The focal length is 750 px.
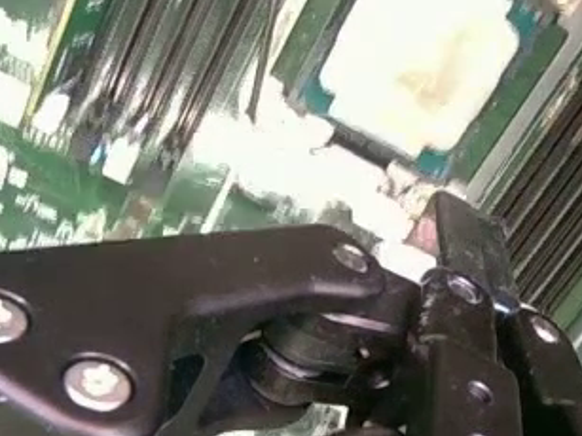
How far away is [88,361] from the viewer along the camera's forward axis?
77mm

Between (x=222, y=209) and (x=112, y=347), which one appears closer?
(x=112, y=347)

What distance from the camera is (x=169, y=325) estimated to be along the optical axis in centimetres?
8.7

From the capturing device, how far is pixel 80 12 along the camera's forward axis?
0.619 ft

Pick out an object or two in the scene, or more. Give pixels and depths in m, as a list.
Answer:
- cpu [416, 46]: 0.202 m

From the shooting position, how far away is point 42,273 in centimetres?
8.6

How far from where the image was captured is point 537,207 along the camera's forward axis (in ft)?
0.728

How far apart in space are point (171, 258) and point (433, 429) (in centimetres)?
4.0

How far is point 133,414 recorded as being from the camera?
0.073m

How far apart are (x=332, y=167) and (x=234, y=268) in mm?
122

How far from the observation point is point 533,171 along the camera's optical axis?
0.716 feet

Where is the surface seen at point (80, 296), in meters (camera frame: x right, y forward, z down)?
(-0.022, 0.085, 0.009)

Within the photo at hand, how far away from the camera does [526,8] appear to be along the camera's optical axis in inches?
7.77

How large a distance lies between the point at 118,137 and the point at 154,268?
4.95 inches

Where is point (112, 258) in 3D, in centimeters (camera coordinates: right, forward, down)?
(-2.1, 9.4, 0.5)

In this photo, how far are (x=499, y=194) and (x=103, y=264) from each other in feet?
0.516

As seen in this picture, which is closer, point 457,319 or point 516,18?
point 457,319

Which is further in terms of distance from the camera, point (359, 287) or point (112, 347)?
point (359, 287)
